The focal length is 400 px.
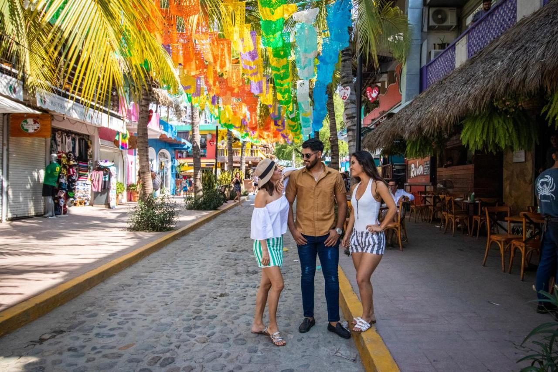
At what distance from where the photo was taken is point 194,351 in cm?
361

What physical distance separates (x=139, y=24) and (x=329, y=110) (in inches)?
459

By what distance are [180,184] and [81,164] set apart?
16.8 meters

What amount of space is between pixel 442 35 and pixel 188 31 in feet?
30.6

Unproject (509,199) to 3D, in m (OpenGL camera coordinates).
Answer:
(5.91, -0.36, -10.21)

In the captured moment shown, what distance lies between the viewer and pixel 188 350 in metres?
3.63

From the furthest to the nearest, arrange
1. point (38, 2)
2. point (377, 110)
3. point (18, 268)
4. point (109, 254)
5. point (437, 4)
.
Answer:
1. point (377, 110)
2. point (437, 4)
3. point (109, 254)
4. point (18, 268)
5. point (38, 2)

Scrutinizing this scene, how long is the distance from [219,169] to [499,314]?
45705mm

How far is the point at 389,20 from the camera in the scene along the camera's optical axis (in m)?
11.9

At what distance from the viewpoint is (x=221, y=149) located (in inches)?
1976

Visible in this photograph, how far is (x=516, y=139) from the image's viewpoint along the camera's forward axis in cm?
534

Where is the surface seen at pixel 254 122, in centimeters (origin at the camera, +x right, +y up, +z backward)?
(-101, 263, -1658)

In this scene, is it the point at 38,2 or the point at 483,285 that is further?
the point at 483,285

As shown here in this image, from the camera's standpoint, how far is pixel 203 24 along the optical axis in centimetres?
840

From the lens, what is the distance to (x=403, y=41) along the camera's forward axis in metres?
12.8

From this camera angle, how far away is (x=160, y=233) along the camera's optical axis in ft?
33.3

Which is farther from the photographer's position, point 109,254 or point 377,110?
point 377,110

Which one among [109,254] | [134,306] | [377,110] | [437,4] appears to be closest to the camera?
[134,306]

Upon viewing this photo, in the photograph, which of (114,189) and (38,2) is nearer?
(38,2)

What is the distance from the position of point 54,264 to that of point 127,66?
3.68 m

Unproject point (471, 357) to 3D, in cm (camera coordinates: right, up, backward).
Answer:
(156, -139, -324)

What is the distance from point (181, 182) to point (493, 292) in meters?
30.2

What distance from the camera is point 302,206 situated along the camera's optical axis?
3945 mm
